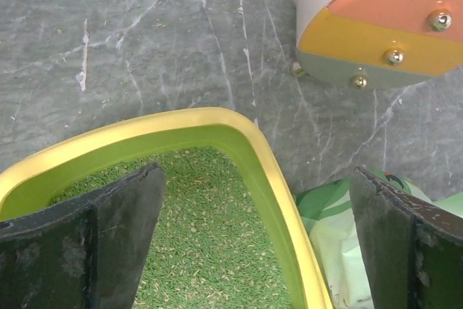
How far back from the lens is the litter box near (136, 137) (centimeters)? Reply in plain English. -> The litter box has a depth from the camera of 28.2 cm.
Operator check: the litter box left or right of TCP? Reply in plain English. -> To grasp the litter box, the jaws have to slide left.
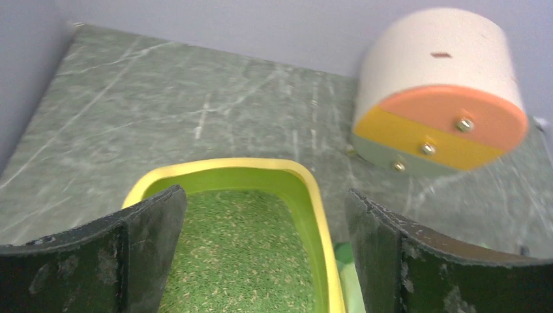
How far back from the lens is the litter box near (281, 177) (centimeters)? Reply in plain English. -> The litter box has a depth from the camera of 41.2 cm.
Operator check: the litter box left or right of TCP? Reply in plain English. -> To grasp the litter box, the jaws have to slide right.
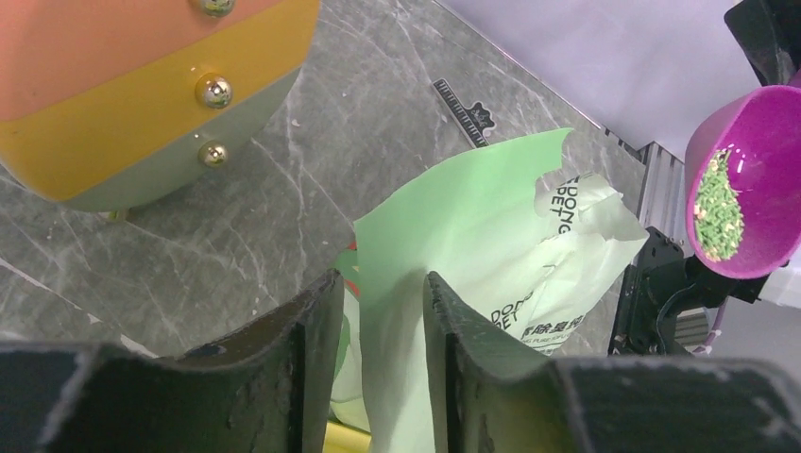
How far back from the lens is the bag near (529, 252) (centimeters)? Reply in plain English. -> The bag near (529, 252) has a depth from the camera of 17.8 cm.
Operator check: the bag near (529, 252) left or right of TCP? Reply in plain English. -> To grasp the bag near (529, 252), the jaws have to slide right.
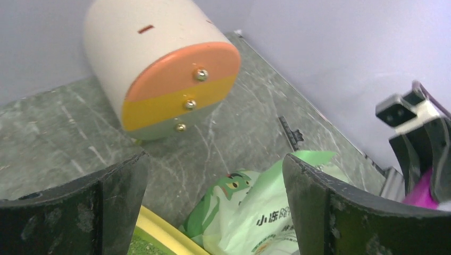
How far back from the lens is the bag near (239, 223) (centimeters)? Reply in plain English. -> The bag has a depth from the camera of 23.9 cm.
Operator check: the bag left or right of TCP? Reply in plain English. -> To grasp the bag, the jaws have to slide right.
